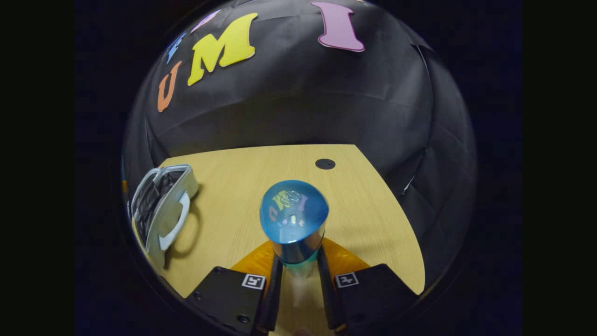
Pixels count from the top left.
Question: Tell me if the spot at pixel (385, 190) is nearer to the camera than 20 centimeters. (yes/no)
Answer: no

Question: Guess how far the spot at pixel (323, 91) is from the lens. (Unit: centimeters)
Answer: Close to 45.3 centimeters.

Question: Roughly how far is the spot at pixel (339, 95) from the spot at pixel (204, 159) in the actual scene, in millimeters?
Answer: Somewhere around 603 millimeters.

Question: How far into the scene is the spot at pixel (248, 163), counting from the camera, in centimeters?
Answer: About 48.4 centimeters from the camera.

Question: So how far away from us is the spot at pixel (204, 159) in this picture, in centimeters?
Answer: It's 55.3 centimeters away.

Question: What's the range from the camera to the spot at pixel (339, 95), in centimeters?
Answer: I'd estimate 46.0 centimeters.

